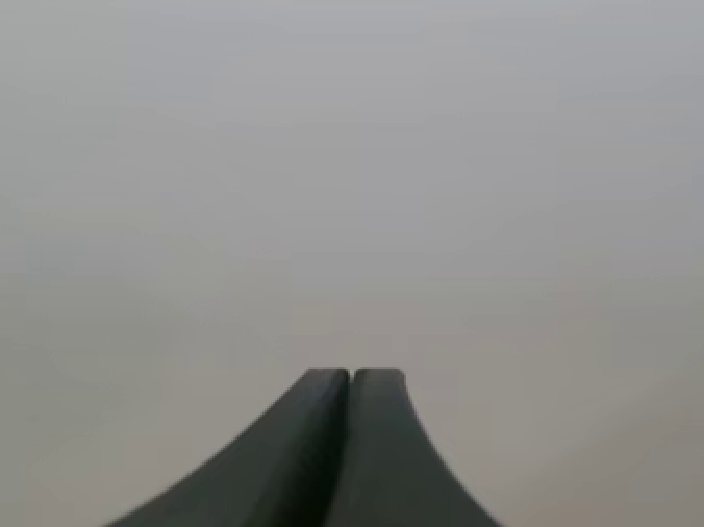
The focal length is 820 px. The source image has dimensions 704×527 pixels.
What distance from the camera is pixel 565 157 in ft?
1.676

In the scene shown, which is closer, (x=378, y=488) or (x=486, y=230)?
(x=378, y=488)

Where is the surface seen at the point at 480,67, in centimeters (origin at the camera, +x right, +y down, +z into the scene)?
(8.1, -12.4, 50.0)

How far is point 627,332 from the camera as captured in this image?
542 millimetres

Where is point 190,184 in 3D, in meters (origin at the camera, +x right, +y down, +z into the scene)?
(-0.104, -0.053, 0.544)

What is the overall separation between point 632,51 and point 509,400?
0.250 m

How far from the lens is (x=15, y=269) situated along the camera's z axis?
57.5cm

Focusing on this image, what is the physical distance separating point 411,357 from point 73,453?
0.830 ft

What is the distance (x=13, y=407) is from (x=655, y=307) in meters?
0.452

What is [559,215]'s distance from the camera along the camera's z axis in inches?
20.59

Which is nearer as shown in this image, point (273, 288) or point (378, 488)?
point (378, 488)

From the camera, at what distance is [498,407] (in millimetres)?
569

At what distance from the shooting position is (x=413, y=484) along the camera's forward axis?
0.087 m

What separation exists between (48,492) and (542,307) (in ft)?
1.247

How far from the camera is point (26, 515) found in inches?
24.95

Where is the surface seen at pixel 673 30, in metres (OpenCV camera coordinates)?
(0.200, -0.145, 0.479)

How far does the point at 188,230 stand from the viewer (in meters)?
0.554

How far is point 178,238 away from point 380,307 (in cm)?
14.2

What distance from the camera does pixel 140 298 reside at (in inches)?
22.53

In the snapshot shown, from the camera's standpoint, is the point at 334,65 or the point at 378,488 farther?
the point at 334,65
